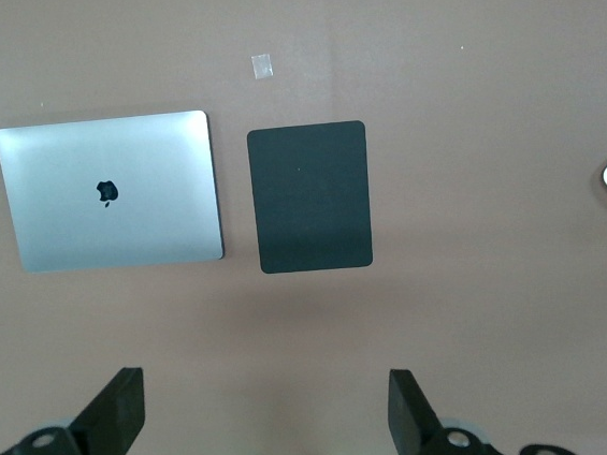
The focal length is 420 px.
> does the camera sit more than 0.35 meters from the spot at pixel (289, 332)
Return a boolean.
True
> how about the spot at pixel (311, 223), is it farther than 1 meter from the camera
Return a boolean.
False
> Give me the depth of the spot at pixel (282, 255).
Roughly 0.607 meters
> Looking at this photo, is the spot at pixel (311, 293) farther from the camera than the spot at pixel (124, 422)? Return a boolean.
True
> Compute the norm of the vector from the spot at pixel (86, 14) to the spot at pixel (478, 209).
Roughly 0.602 meters
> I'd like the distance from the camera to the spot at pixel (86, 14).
Roughly 0.546 meters
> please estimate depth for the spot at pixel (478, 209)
Roughly 0.591 meters
